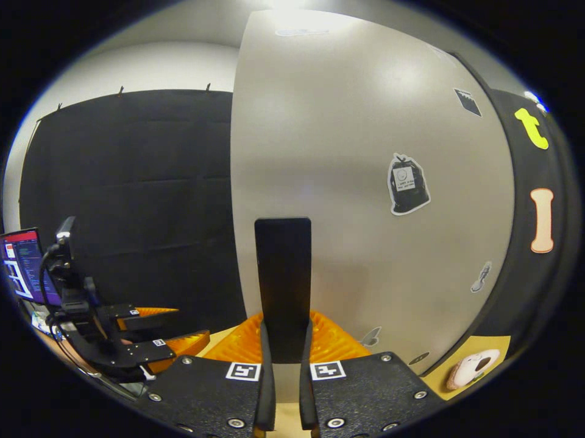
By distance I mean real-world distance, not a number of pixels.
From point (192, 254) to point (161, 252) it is 9.6 cm.
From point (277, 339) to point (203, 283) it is 51.8 cm.
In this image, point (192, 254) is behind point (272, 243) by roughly 40.6 cm.
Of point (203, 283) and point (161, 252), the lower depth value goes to point (161, 252).
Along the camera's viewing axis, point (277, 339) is 11.6 cm out.
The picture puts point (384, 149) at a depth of 12.3 cm.
